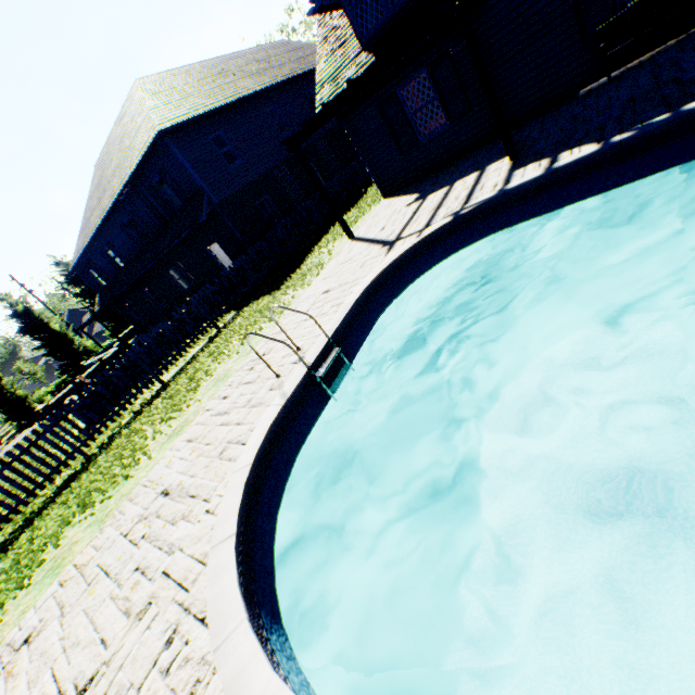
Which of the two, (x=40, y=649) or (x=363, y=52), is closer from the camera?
(x=40, y=649)

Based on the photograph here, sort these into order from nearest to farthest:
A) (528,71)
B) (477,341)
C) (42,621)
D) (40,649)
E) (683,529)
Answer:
(683,529) → (40,649) → (42,621) → (477,341) → (528,71)

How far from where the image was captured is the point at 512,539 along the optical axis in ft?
14.4

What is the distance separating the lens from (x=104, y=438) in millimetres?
9797

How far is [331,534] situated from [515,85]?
11369mm

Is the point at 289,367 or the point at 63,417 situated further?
the point at 63,417

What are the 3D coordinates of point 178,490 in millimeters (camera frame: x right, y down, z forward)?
(-2375, 2008, 4887)

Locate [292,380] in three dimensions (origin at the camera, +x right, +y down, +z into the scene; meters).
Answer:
(-0.85, 0.51, 5.37)

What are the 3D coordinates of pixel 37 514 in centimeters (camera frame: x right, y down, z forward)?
(-688, 370, 771)

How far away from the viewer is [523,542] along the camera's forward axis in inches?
169

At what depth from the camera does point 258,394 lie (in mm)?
5805

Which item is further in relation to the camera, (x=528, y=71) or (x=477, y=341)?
(x=528, y=71)

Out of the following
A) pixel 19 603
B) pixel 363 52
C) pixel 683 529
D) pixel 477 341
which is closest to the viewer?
pixel 683 529

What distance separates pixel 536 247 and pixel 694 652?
19.6ft

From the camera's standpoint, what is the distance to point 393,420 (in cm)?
687

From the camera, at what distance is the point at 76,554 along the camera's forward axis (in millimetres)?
5332

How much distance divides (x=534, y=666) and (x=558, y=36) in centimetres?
1188

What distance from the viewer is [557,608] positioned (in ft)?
12.0

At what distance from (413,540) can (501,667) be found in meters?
1.72

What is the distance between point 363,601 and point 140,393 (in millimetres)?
8617

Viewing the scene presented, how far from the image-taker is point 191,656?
2719 mm

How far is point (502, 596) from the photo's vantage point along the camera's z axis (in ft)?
13.1

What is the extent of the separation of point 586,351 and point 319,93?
11331 millimetres
